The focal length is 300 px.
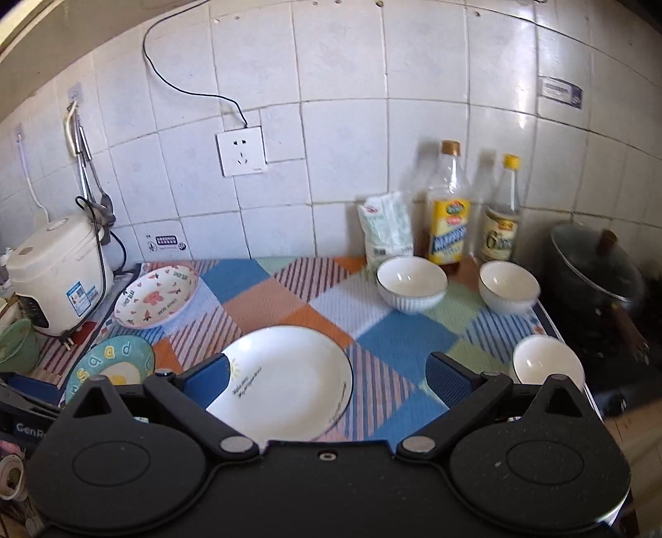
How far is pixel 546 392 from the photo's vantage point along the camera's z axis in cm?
6.9

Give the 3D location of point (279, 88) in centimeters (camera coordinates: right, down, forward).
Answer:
(-8.3, -33.9, 44.7)

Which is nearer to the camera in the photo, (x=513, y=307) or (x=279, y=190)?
(x=513, y=307)

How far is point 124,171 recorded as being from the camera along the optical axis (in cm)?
54.3

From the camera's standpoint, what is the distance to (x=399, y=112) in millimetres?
463

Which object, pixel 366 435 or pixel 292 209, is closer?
pixel 366 435

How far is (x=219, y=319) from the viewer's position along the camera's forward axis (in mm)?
524

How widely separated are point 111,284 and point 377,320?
2.040 ft

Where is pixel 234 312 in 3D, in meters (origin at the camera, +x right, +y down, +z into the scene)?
(-0.168, 0.049, 0.536)

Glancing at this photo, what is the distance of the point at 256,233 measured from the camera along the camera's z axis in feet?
2.074

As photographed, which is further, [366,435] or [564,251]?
[564,251]

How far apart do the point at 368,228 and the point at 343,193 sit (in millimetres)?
83

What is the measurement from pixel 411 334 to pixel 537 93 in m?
0.518

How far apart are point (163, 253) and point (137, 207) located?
0.135m

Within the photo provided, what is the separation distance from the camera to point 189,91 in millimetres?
445

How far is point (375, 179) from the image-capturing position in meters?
0.544

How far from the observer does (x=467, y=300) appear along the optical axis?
51.9 cm

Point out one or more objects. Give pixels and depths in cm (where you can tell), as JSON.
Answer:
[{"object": "black lidded pot", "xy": [596, 269]}, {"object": "teal fried-egg plate", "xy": [110, 366], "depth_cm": 43.0}, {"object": "bottles", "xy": [449, 224], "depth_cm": 51.1}, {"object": "big white plate", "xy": [286, 380], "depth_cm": 40.6}, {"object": "white bag", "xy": [387, 230], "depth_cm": 55.5}, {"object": "pink-patterned plate", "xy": [156, 296], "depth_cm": 58.3}]
